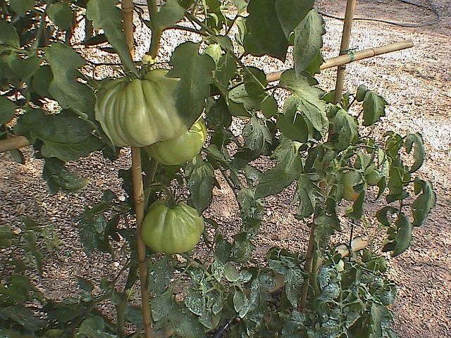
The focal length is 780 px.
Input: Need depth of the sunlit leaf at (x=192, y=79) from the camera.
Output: 83.5 cm.
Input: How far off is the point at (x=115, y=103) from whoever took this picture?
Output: 88.6 cm.
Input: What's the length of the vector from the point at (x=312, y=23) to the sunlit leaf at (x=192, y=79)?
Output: 14.1 cm.
